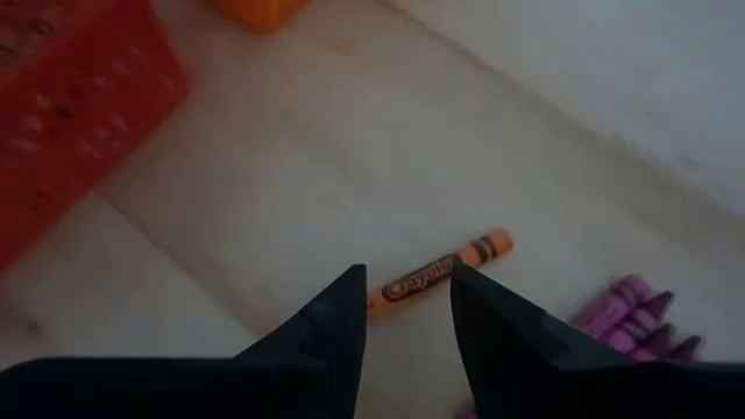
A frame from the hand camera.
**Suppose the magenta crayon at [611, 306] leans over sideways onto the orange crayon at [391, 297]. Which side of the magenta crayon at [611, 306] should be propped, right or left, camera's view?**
Left.

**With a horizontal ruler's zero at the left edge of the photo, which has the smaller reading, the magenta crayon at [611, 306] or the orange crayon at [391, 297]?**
The orange crayon.

